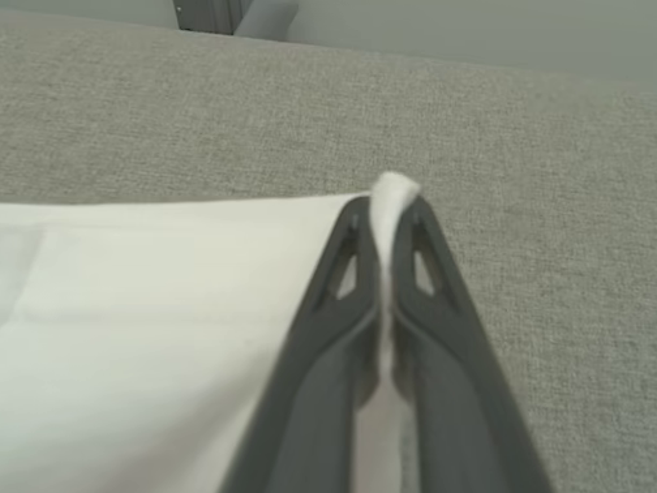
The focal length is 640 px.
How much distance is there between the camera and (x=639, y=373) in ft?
0.639

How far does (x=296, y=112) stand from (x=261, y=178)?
0.041 m

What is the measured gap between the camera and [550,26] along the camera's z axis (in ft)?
1.837

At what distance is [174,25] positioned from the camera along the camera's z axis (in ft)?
2.033

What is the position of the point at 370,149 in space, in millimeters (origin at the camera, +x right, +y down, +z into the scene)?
(16, -37, 243)

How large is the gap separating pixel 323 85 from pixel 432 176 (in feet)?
0.230

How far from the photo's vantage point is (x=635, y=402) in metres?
0.190

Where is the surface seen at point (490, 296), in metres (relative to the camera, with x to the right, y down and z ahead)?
(0.052, 0.016, 0.207)

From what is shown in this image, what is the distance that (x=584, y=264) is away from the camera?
0.216 metres

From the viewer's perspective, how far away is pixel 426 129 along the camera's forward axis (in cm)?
25.3

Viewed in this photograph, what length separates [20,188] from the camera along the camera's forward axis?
0.224 meters

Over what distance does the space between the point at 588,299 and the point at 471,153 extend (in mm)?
71

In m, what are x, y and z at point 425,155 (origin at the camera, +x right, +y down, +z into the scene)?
(0.037, -0.035, 0.243)

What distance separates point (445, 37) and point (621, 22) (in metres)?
0.159

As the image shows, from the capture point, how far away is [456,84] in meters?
0.280

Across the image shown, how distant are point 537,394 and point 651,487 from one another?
0.037 metres

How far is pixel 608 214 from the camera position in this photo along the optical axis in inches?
9.01
